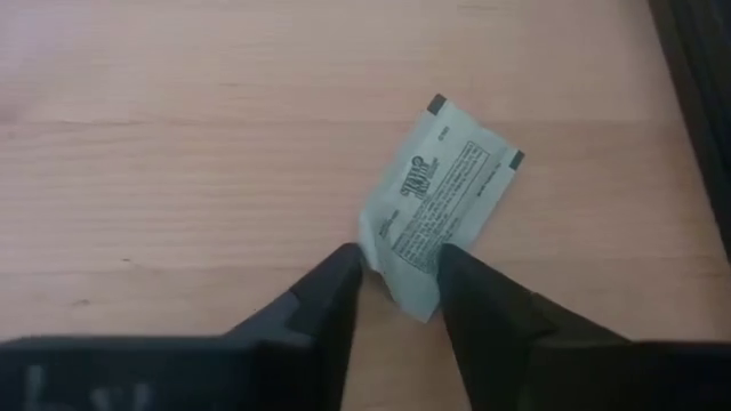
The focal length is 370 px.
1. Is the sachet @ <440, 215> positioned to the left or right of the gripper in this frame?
Should be right.
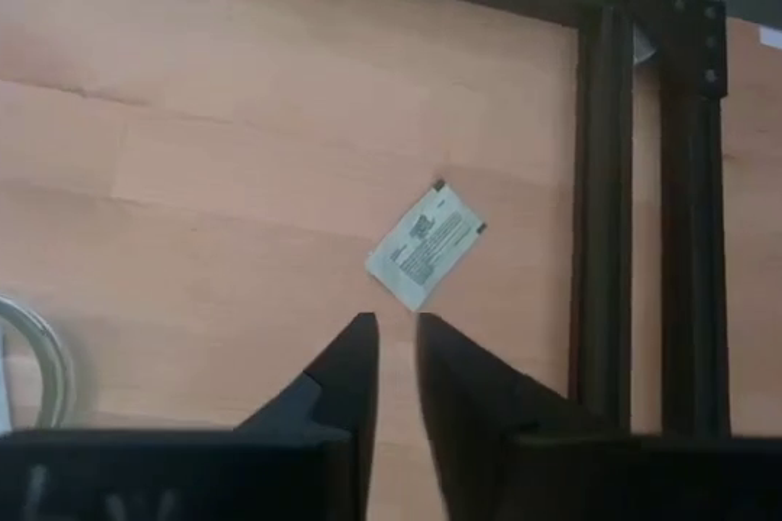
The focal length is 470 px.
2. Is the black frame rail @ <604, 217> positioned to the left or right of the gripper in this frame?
Should be right.
